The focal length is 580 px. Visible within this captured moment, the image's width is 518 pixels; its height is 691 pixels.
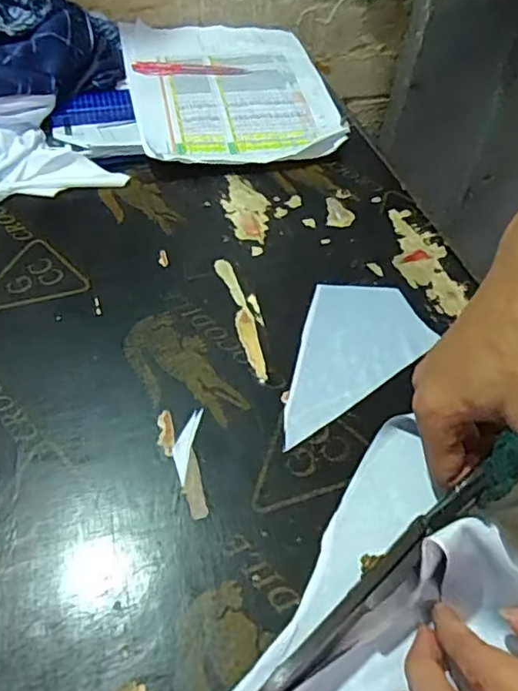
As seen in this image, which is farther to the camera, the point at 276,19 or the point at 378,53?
the point at 378,53

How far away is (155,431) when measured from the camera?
0.381m

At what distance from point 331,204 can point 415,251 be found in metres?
0.093

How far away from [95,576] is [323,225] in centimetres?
34.1

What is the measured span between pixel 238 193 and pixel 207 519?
0.316 meters

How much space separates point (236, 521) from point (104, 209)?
30.9cm

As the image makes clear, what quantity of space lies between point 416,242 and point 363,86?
452 mm

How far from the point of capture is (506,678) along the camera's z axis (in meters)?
0.263

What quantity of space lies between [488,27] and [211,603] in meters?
0.770

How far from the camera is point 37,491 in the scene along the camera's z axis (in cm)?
34.9

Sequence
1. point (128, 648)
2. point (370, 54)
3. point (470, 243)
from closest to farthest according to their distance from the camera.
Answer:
1. point (128, 648)
2. point (370, 54)
3. point (470, 243)

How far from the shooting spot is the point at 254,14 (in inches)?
28.08

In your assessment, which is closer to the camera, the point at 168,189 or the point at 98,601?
the point at 98,601

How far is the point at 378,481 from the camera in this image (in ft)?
1.213

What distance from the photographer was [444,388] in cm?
33.0

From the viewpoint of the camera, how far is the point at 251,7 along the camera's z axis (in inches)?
27.64

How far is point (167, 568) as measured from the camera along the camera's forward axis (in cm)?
33.2

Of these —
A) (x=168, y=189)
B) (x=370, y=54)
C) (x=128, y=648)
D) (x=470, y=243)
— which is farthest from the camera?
(x=470, y=243)

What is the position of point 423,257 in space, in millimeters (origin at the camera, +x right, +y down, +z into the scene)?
(144, -79, 505)

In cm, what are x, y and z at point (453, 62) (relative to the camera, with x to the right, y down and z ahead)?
(26.9, -39.2, 76.1)

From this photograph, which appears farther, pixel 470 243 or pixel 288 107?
pixel 470 243

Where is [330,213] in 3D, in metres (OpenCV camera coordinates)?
(0.068, -0.127, 0.536)

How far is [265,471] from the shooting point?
37.2 centimetres
